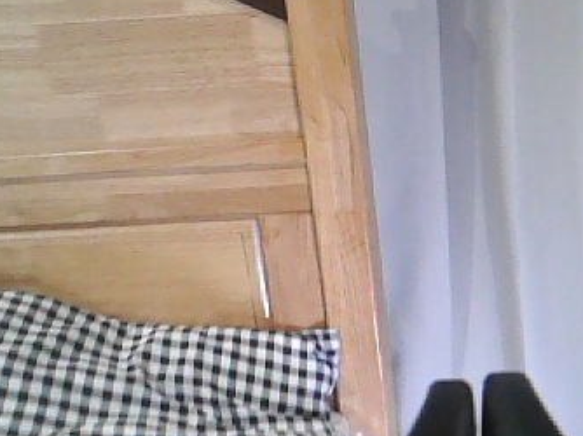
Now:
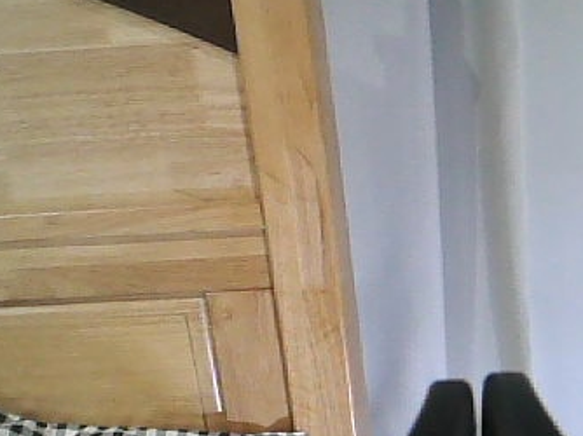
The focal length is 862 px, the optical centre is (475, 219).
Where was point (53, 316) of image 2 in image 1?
[134, 234]
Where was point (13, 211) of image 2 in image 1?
[104, 148]
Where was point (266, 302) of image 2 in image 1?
[306, 222]
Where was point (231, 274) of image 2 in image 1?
[278, 200]
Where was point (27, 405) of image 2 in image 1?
[111, 308]
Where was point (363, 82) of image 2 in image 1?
[383, 48]
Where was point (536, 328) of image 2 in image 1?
[524, 248]
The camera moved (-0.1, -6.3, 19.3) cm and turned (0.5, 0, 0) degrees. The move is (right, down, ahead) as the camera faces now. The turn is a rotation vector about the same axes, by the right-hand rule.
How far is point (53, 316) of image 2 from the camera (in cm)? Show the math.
Match in image 1: (134, 234)
Lens distortion: small
Without the rotation = (134, 234) rotated by (-0.5, 0, 0) degrees = (134, 242)
Disparity in x = 134 − 53 = 81 px
Pixels from centre = 134 − 475 = -341 px
Depth = (focal length × move right − pixels from centre × move ahead) ÷ disparity = (862 × (-0.1) − (-341) × 19.3) ÷ 81 = (-86.2 − (-6581.3)) ÷ 81 = 6495.1 ÷ 81 = 80.2 cm
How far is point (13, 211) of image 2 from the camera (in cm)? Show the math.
Match in image 1: (104, 148)
Lens distortion: small
Without the rotation = (104, 148) rotated by (-0.5, 0, 0) degrees = (104, 156)
Disparity in x = 104 − 13 = 91 px
Pixels from centre = 104 − 475 = -371 px
Depth = (focal length × move right − pixels from centre × move ahead) ÷ disparity = (862 × (-0.1) − (-371) × 19.3) ÷ 91 = (-86.2 − (-7160.3)) ÷ 91 = 7074.1 ÷ 91 = 77.7 cm
